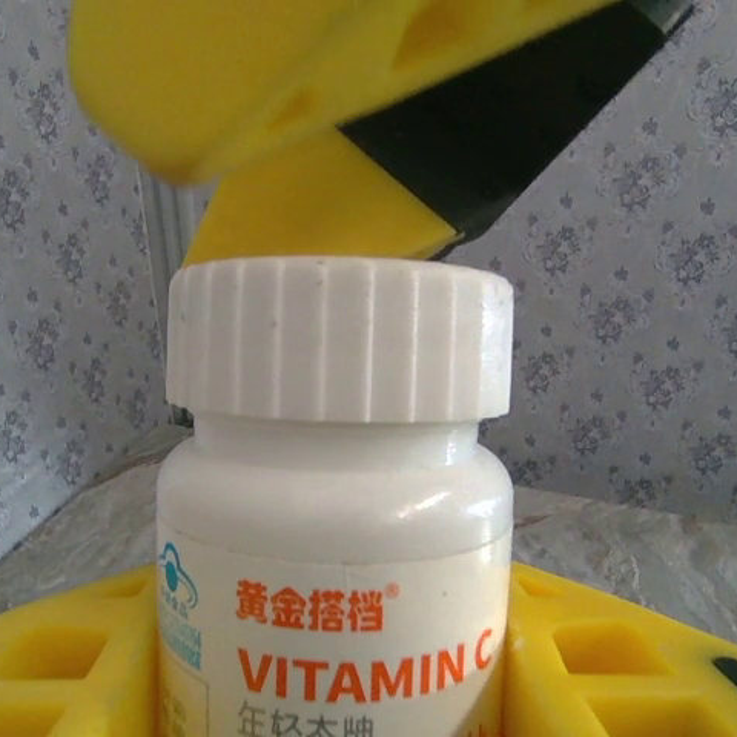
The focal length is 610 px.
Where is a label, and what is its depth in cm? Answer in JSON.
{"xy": [349, 653], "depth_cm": 5.6}
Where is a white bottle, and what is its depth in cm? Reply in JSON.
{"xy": [333, 568], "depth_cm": 5.5}
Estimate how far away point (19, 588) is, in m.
0.50
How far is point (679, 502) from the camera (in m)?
0.64
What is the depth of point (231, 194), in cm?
13.0
